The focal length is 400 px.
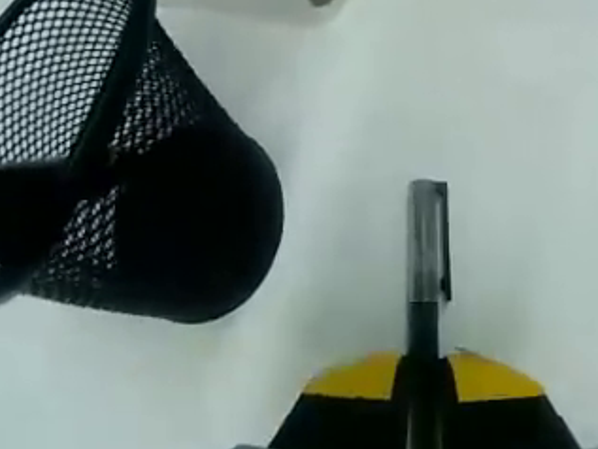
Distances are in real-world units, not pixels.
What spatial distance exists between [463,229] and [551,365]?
0.057 metres

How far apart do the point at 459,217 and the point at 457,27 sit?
85mm

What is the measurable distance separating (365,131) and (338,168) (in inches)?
0.70

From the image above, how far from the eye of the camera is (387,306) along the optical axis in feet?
0.421

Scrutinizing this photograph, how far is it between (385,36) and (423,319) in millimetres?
116

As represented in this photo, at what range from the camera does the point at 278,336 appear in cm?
13.7

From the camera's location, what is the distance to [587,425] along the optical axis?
9.7cm

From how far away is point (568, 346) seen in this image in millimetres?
106

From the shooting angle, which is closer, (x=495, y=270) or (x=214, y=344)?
(x=495, y=270)

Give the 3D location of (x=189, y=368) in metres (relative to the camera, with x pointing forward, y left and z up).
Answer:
(0.144, 0.045, -0.055)

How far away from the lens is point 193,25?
18.8 cm

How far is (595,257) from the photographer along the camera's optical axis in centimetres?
10.9

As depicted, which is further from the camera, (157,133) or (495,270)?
(495,270)

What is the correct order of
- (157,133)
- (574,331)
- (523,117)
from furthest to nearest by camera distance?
1. (523,117)
2. (574,331)
3. (157,133)

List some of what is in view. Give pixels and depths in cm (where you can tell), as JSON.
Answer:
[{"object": "black mesh pen cup", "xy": [97, 159]}, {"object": "white desk", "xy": [531, 121], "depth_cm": 12.7}]

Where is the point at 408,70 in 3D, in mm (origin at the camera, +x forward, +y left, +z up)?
(146, -42, 61)

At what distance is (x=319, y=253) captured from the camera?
139 millimetres

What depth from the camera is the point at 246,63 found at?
6.70 inches
